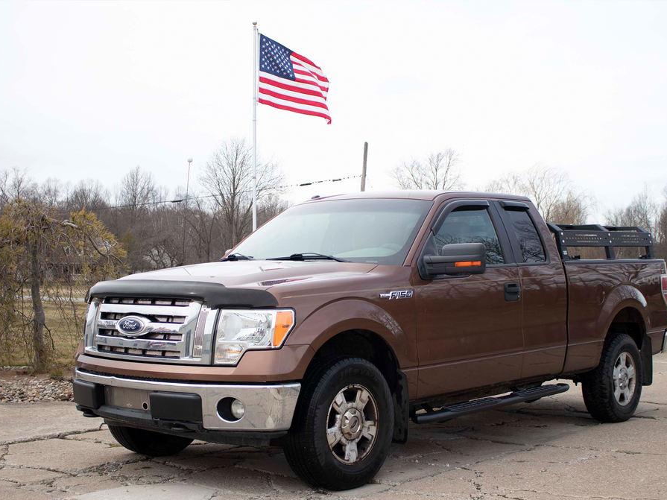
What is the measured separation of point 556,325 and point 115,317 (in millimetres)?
3621

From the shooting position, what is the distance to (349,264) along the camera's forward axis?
15.8 feet

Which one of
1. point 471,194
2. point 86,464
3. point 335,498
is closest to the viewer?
point 335,498

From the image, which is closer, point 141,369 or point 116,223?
point 141,369

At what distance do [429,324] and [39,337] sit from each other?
20.1 ft

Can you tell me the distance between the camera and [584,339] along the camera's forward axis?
20.7 ft

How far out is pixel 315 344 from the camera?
4.10 m

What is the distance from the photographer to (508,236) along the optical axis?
19.3 feet

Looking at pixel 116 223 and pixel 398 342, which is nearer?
pixel 398 342

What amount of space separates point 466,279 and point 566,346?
1493 millimetres

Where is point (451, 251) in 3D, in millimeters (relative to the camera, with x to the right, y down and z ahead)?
(795, 10, 4761)

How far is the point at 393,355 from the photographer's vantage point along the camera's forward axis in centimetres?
469

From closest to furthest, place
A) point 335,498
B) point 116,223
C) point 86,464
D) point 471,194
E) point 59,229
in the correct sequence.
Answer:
point 335,498 → point 86,464 → point 471,194 → point 59,229 → point 116,223

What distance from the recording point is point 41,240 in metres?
8.91

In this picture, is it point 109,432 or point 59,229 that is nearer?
point 109,432

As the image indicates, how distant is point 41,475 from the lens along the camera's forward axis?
4636 mm

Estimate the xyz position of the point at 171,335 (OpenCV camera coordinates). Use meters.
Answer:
(-0.93, 0.50, 4.09)

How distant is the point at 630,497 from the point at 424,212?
7.64ft

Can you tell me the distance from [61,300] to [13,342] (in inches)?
30.3

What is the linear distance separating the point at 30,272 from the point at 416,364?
19.8 feet

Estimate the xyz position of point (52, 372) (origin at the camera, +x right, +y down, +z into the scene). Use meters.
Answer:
(-3.64, 1.58, 9.18)

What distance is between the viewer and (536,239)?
6177 millimetres

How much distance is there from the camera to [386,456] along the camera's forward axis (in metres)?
4.47
